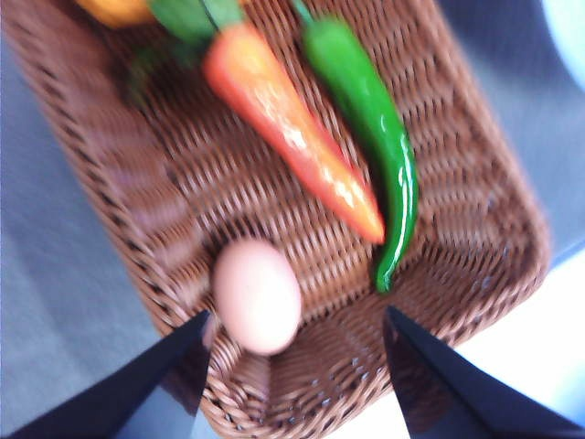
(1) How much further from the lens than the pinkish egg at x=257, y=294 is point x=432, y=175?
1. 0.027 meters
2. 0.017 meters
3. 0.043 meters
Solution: 3
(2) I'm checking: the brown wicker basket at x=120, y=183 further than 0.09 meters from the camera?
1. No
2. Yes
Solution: 2
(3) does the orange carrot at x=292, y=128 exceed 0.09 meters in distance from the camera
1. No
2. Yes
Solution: 2
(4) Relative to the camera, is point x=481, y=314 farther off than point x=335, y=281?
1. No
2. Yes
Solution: 1
